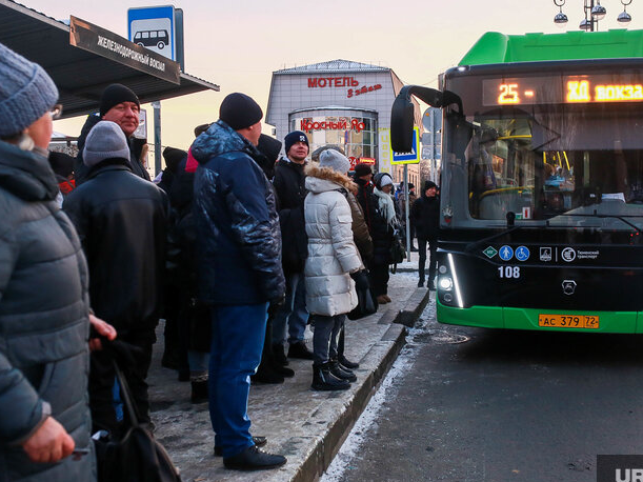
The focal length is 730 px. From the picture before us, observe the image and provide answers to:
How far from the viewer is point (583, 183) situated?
21.5 ft

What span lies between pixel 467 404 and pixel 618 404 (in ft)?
3.70

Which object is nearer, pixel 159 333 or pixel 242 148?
pixel 242 148

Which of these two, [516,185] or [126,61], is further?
[126,61]

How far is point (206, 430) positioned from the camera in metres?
4.41

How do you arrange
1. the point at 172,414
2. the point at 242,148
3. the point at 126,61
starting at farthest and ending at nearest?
1. the point at 126,61
2. the point at 172,414
3. the point at 242,148

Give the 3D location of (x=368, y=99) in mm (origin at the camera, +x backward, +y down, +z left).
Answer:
(-51389, -9948, -3329)

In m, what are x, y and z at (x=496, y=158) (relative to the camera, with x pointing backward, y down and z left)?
(-6.89, -0.78, -1.64)

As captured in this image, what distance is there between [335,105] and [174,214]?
47.8m

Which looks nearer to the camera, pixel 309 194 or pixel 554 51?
pixel 309 194

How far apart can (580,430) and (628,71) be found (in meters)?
3.42

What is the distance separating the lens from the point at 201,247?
3710mm

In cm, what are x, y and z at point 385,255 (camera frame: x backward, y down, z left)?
(-932, 18, -82)

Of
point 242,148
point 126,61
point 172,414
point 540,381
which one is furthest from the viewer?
point 126,61

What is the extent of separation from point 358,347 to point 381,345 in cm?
23

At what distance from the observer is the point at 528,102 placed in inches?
268

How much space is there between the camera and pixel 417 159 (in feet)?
49.6

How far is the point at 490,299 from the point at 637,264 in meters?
1.31

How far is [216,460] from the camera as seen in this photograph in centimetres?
386

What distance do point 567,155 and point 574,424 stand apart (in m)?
2.63

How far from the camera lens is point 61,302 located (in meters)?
1.88

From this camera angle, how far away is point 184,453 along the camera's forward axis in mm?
3995

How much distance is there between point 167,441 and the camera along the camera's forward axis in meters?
4.22
